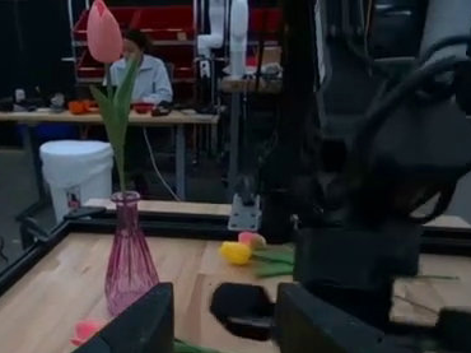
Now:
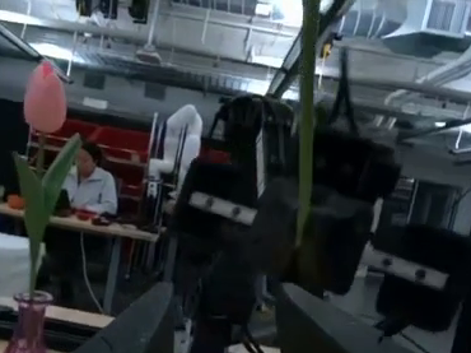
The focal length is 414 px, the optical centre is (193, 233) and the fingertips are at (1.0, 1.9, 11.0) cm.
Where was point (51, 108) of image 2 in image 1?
[112, 45]
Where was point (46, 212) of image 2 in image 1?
[121, 125]
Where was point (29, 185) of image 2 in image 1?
[104, 107]
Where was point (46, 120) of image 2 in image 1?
[108, 54]
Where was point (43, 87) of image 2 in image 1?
[102, 24]
